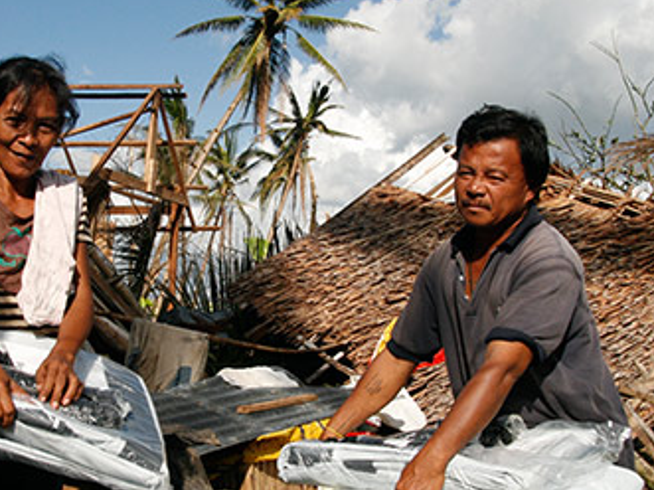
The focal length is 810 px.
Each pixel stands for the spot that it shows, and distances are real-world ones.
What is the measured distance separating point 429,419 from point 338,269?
2.70m

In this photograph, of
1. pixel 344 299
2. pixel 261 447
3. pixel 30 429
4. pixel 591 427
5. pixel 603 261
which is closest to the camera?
pixel 30 429

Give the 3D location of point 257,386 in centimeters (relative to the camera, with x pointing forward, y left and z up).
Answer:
(619, 53, -109)

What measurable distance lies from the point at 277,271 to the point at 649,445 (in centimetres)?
534

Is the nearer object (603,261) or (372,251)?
(603,261)

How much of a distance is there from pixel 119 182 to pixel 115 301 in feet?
6.28

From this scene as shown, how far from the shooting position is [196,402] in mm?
5318

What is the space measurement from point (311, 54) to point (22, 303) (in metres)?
27.8

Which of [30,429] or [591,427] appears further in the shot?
[591,427]

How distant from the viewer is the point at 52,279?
6.64ft

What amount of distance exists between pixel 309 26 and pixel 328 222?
2052cm

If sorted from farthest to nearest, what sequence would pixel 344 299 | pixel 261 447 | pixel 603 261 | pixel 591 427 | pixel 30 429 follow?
pixel 344 299 > pixel 603 261 > pixel 261 447 > pixel 591 427 > pixel 30 429

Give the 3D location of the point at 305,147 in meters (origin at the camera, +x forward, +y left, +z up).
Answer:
(32.35, 0.90, 3.83)

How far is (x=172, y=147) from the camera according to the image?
10.8 metres

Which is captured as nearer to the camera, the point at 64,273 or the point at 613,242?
the point at 64,273

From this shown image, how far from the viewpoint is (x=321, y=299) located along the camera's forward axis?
867 cm

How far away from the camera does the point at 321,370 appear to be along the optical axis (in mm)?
8435

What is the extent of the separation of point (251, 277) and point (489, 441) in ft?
25.3

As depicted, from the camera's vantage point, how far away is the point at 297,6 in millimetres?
28362

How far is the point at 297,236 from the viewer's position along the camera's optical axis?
1164 cm

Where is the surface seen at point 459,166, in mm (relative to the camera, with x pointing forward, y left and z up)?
(2440, -379, 225)

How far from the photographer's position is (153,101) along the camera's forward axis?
9.95 meters

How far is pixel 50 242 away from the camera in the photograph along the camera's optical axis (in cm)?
204
